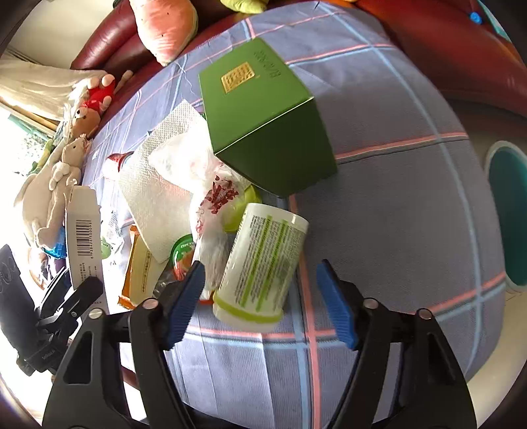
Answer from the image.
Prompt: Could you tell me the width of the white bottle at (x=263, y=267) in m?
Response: 0.05m

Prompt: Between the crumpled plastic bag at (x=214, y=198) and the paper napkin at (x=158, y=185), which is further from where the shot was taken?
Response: the paper napkin

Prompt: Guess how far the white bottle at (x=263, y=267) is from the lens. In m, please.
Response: 0.13m

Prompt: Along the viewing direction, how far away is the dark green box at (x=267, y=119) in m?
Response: 0.09m

